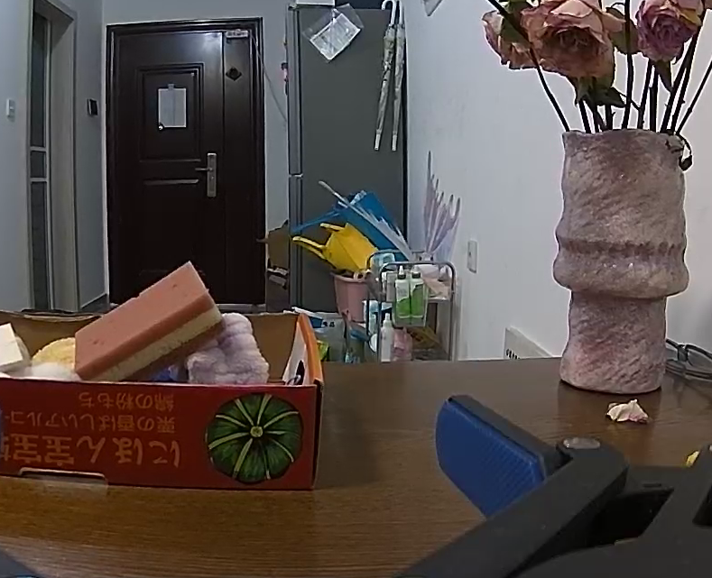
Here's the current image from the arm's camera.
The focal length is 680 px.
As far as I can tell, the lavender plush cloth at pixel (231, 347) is 426mm from the camera.
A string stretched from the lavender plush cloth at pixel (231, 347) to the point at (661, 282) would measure 389mm.
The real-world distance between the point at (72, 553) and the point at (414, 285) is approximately 1830mm.
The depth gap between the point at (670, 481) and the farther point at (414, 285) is 2011mm.
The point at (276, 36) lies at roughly 4629mm from the camera.
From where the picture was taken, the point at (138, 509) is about 368mm away.
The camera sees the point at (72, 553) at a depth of 310mm.
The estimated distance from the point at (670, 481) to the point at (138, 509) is 341mm.
